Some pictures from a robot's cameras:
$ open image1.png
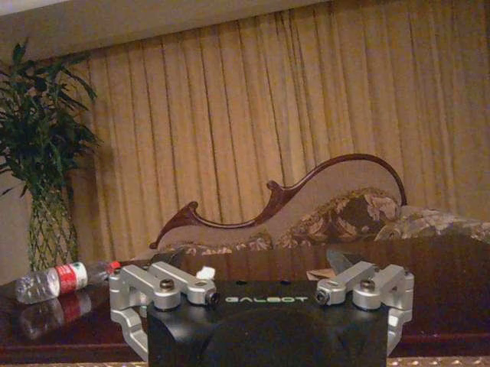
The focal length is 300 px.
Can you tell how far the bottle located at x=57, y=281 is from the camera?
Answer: 0.61 meters
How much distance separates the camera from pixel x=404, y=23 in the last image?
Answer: 2.34 meters
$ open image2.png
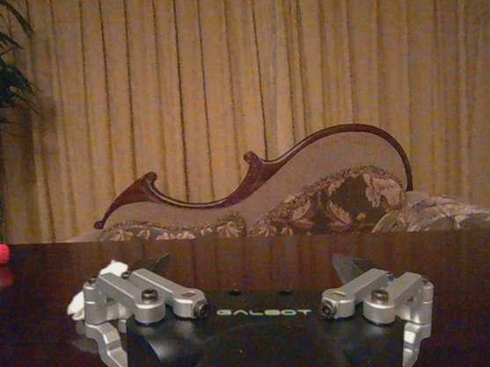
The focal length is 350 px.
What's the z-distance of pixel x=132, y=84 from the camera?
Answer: 2.37 meters
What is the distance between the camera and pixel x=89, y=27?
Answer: 2.36 meters
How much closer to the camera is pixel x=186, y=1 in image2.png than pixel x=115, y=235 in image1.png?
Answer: 0.43 meters
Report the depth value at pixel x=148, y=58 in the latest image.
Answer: 2.35 meters
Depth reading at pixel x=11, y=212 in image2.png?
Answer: 2.53 meters
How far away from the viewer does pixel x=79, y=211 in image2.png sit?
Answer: 2.50 meters
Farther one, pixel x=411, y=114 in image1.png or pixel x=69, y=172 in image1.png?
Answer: Pixel x=69, y=172 in image1.png
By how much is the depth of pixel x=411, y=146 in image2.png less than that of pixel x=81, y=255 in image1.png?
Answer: 0.50 meters
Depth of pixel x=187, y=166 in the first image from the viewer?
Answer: 2.61 meters
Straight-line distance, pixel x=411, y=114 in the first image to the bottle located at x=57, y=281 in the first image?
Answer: 2.54 meters
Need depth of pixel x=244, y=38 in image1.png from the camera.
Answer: 2.51 meters
